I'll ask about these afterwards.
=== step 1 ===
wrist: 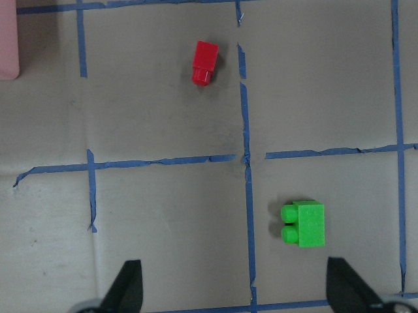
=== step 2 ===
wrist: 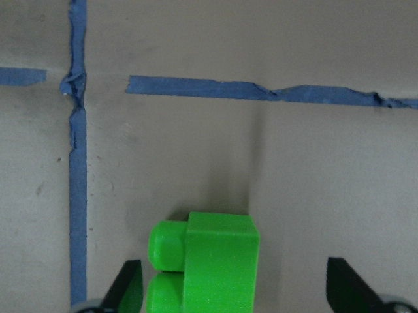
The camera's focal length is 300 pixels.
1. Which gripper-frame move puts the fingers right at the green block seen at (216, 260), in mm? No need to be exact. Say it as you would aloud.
Left: nine millimetres, up: five millimetres, back: five millimetres
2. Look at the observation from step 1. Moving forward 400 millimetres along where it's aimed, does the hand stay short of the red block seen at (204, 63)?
No
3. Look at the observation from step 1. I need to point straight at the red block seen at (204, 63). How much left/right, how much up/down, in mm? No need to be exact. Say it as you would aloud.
Left: twenty-one millimetres, up: one hundred fifty-eight millimetres
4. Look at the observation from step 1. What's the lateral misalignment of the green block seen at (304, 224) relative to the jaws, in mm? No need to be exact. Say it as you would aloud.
Right: one hundred twenty-two millimetres
